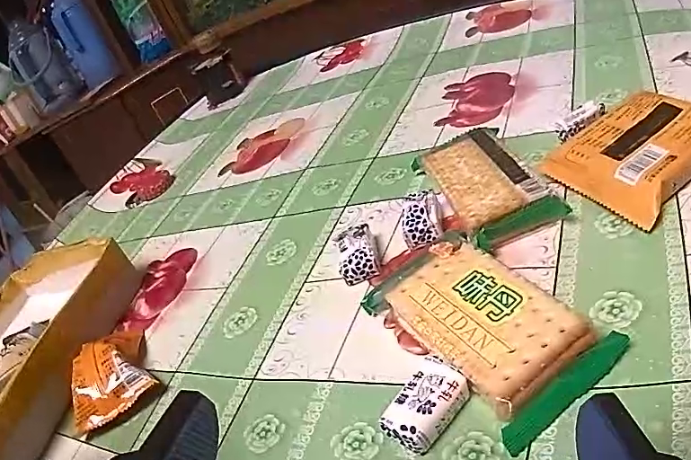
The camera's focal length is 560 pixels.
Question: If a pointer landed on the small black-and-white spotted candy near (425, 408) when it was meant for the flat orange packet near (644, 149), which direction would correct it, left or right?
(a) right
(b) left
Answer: (a) right

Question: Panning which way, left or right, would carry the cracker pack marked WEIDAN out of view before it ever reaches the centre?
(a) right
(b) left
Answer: (b) left

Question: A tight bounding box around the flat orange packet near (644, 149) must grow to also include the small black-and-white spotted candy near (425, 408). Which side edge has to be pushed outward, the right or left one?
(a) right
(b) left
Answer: (b) left

